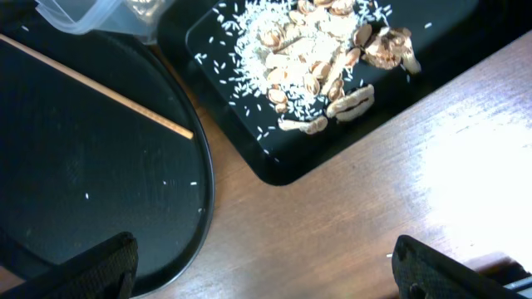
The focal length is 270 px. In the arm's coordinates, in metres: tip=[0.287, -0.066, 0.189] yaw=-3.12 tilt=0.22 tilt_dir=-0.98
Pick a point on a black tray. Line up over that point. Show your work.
Black tray: at (477, 25)
Where the gripper would land: (286, 137)
Offset right in the image ≈ 0.163 m
Offset up in the image ≈ 0.105 m
Image right, in the arm's axes = (cos(yaw), sin(yaw)) = (cos(-3.12), sin(-3.12)) = (-1.000, -0.022)
Image up, in the arm's axes = (-sin(yaw), cos(yaw)) = (0.022, -1.000)
Move = offset right · image right + offset up · image up = 0.163 · (-1.000, -0.022) + 0.105 · (0.022, -1.000) = (-0.161, -0.109) m
Goal = tip + move = (0.287, -0.066) + (-0.161, -0.109) = (0.126, -0.175) m
Distance to move = √((-0.161)² + (-0.109)²) = 0.194 m
Lined up before moving (within 0.02 m)? 0.194 ≥ 0.02, so no
